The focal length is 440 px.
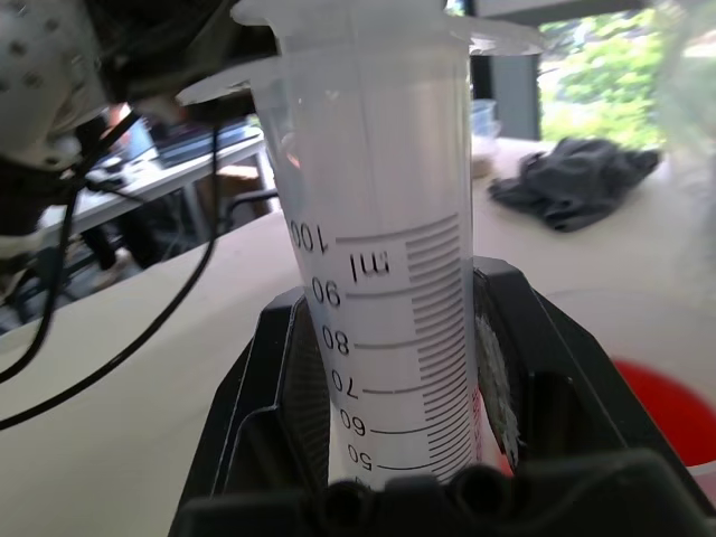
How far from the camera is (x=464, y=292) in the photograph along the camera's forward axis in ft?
0.263

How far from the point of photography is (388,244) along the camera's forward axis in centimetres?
7.0

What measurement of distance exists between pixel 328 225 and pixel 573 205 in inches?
18.04

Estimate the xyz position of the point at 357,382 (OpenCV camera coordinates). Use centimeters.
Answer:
(0.1, 2.1, 8.2)

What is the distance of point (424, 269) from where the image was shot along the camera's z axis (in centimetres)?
7.2

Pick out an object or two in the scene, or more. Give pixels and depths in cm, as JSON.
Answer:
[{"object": "barrel", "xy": [387, 281], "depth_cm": 7.2}]

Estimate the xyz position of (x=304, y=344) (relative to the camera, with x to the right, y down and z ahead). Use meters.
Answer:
(-0.008, 0.013, 0.077)

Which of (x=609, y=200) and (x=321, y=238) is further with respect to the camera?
(x=609, y=200)

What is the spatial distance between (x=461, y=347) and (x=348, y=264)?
1.11 inches

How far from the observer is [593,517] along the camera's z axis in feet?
0.177

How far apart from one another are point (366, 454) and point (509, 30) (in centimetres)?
8.2

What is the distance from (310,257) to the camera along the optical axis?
0.075 metres

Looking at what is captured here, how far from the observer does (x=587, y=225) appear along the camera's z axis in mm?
456

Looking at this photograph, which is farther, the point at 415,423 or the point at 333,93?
the point at 415,423

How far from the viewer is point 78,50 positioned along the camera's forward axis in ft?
0.591

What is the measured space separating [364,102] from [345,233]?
0.78 inches

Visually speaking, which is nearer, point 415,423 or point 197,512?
point 197,512

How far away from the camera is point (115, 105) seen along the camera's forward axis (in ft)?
0.662
